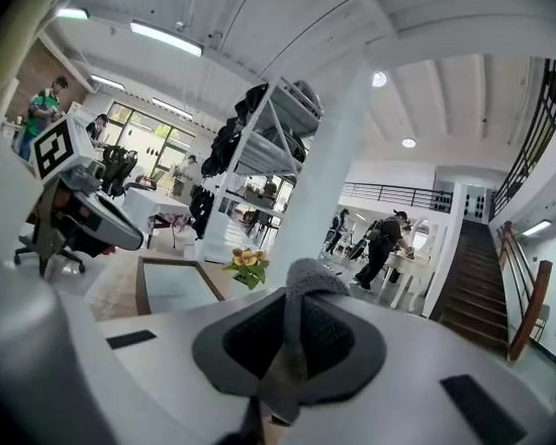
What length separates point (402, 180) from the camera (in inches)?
175.09

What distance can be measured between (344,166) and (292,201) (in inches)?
17.05

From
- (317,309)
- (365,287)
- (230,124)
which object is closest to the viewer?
(317,309)

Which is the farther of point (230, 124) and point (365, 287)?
point (365, 287)

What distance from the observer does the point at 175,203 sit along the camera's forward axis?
1.90 meters

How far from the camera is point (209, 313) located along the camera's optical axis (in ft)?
0.23

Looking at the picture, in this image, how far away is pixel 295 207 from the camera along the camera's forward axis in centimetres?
97.5

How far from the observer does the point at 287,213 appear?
1.02 m

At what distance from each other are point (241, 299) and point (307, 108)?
135.2 cm

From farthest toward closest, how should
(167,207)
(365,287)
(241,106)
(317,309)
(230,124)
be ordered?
(365,287) > (167,207) > (230,124) > (241,106) > (317,309)

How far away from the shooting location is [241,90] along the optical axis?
2.29 m

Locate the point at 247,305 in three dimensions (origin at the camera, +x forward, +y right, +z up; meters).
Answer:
(0.081, -0.018, -0.047)

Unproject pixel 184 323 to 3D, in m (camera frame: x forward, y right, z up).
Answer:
(0.058, -0.043, -0.045)

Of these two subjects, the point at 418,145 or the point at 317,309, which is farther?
the point at 418,145

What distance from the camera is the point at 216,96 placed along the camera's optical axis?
2.64m

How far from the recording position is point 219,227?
1.77 meters

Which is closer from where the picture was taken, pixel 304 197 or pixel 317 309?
pixel 317 309

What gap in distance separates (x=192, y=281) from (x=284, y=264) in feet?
2.37

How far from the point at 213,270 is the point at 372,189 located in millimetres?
6541

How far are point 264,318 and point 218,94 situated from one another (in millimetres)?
3885

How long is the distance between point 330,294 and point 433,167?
6.68 m

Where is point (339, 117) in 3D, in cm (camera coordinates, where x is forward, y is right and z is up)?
(85.0, 39.9, 70.7)

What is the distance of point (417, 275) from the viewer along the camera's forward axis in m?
1.66
